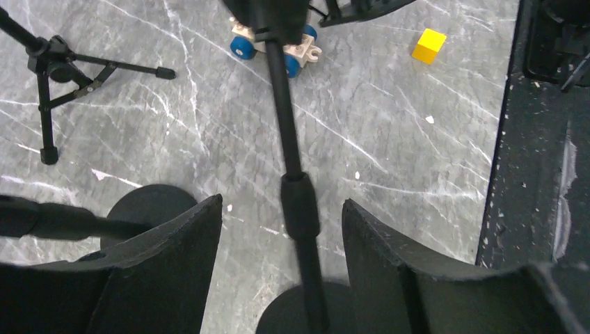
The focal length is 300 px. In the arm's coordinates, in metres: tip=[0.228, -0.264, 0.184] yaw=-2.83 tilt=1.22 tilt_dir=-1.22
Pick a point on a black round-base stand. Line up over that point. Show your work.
Black round-base stand: pixel (156, 202)
Going straight down, the gripper lands at: (289, 217)
Offset right in the image ~ -0.155 m
Offset up in the image ~ 0.035 m
Image right, in the arm's axes = (cos(yaw), sin(yaw)) = (cos(-2.83), sin(-2.83)) = (-0.952, -0.307)
Image up, in the arm's axes = (-sin(yaw), cos(yaw)) = (0.307, -0.952)
Move = offset right * image right + offset up * image up = -0.155 * (-0.952, -0.307) + 0.035 * (0.307, -0.952) = (0.158, 0.014) m
Goal = tip + move = (0.228, -0.264) + (0.158, 0.014) = (0.386, -0.250) m
Length of the move = sqrt(0.158**2 + 0.014**2) = 0.159 m
Already lined up (within 0.02 m)? 0.159 >= 0.02, so no
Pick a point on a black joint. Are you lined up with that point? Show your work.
Black joint: pixel (298, 191)
Going straight down, the gripper lands at: (289, 217)
Offset right in the image ~ 0.006 m
Offset up in the image ~ 0.014 m
Image right, in the arm's axes = (cos(yaw), sin(yaw)) = (cos(-2.83), sin(-2.83)) = (-0.952, -0.307)
Image up, in the arm's axes = (-sin(yaw), cos(yaw)) = (0.307, -0.952)
Move = offset right * image right + offset up * image up = 0.006 * (-0.952, -0.307) + 0.014 * (0.307, -0.952) = (-0.001, -0.015) m
Goal = tip + move = (0.228, -0.264) + (-0.001, -0.015) = (0.227, -0.279) m
Length of the move = sqrt((-0.001)**2 + (-0.015)**2) = 0.015 m
Lined up (within 0.02 m)? 0.015 < 0.02, so yes
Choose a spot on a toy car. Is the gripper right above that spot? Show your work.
Toy car: pixel (304, 52)
Going straight down, the gripper lands at: (289, 217)
Offset right in the image ~ 0.003 m
Offset up in the image ~ 0.205 m
Image right, in the arm's axes = (cos(yaw), sin(yaw)) = (cos(-2.83), sin(-2.83)) = (-0.952, -0.307)
Image up, in the arm's axes = (-sin(yaw), cos(yaw)) = (0.307, -0.952)
Move = offset right * image right + offset up * image up = 0.003 * (-0.952, -0.307) + 0.205 * (0.307, -0.952) = (0.060, -0.196) m
Goal = tip + move = (0.228, -0.264) + (0.060, -0.196) = (0.288, -0.460) m
Length of the move = sqrt(0.060**2 + (-0.196)**2) = 0.205 m
Lined up (within 0.02 m)? 0.205 >= 0.02, so no
